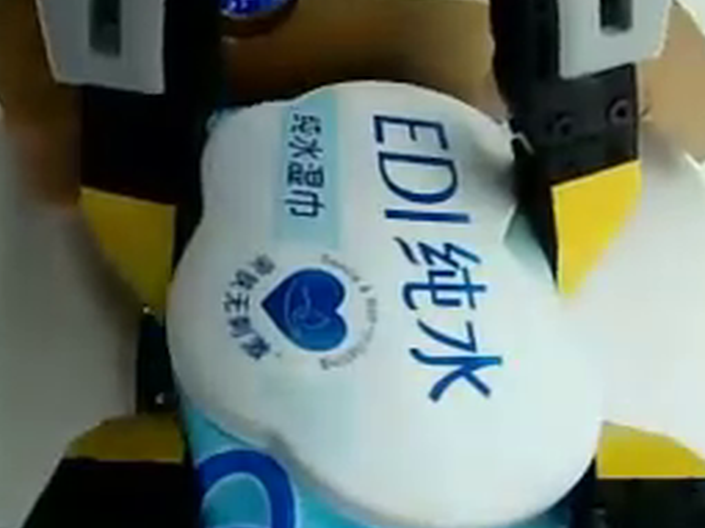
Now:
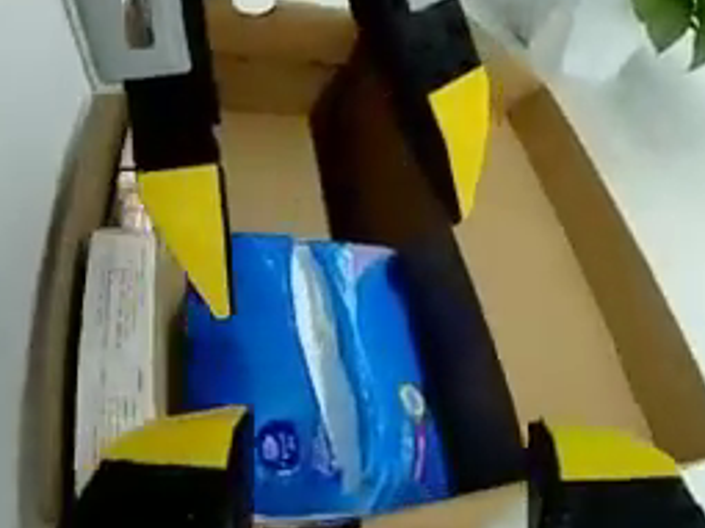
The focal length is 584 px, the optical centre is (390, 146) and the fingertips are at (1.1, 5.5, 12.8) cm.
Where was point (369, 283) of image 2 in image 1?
out of view
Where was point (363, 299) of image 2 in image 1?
out of view
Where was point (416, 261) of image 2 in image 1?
out of view
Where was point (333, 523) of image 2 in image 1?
[272, 13]
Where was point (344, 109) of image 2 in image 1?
out of view
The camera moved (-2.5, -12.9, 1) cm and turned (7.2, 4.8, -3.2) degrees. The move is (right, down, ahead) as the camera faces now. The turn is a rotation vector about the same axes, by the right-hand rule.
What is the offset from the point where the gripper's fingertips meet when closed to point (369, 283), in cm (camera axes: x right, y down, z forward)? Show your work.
Match in image 1: out of view, so can't triangulate
Estimated depth ~ 25.0 cm
Right of the camera = (x - centre x) * depth / focal length = (369 - 390) * 25.0 / 584 = -0.9 cm
Down from the camera = (y - centre y) * depth / focal length = (283 - 146) * 25.0 / 584 = 5.9 cm
Offset = (right, down, depth) - fingertips = (-0.9, 5.9, 25.0) - (1.1, 5.5, 12.8) = (-2.0, 0.4, 12.2) cm
Would the fingertips close on that exact spot? no
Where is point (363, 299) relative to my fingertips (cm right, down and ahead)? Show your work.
Match in image 1: out of view, so can't triangulate
Estimated depth ~ 24.0 cm
Right of the camera ~ -1.1 cm
Down from the camera ~ 6.5 cm
Offset = (right, down, depth) - fingertips = (-1.1, 6.5, 24.0) - (1.1, 5.5, 12.8) = (-2.2, 1.0, 11.2) cm
Would the fingertips close on that exact spot? no
